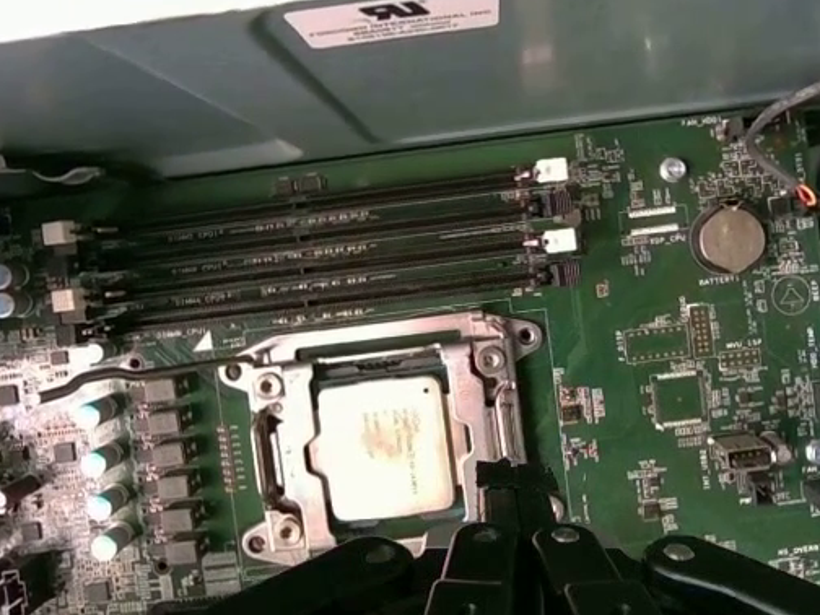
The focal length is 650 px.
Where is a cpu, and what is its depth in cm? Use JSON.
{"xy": [386, 446], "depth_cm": 19.7}
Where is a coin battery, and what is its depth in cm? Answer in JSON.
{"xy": [731, 238], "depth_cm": 19.7}
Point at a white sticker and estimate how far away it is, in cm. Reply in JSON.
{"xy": [391, 15], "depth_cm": 9.3}
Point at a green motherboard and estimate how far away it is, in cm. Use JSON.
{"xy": [638, 251], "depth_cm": 20.4}
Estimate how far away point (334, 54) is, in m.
0.107
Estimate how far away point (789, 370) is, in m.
0.203
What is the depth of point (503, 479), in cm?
14.0
